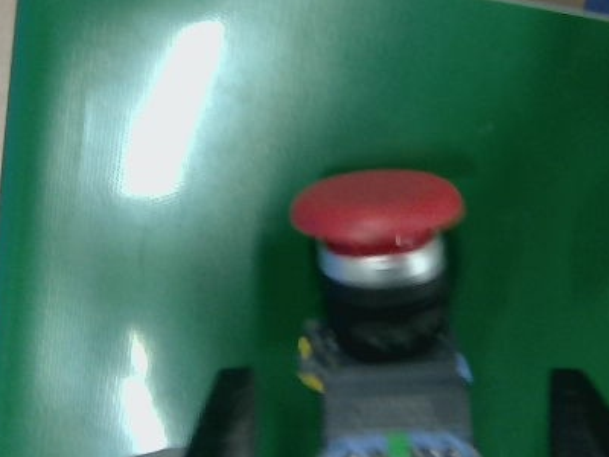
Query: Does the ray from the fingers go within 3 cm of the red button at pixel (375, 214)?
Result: No
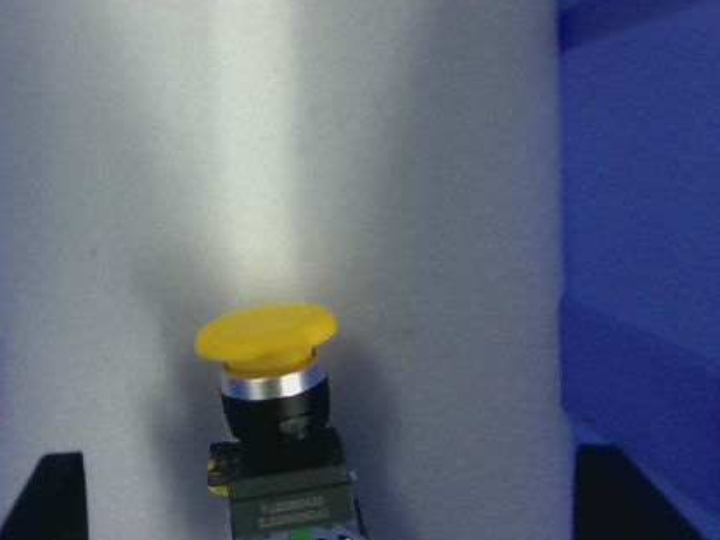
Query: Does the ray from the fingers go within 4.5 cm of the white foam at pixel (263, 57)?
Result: No
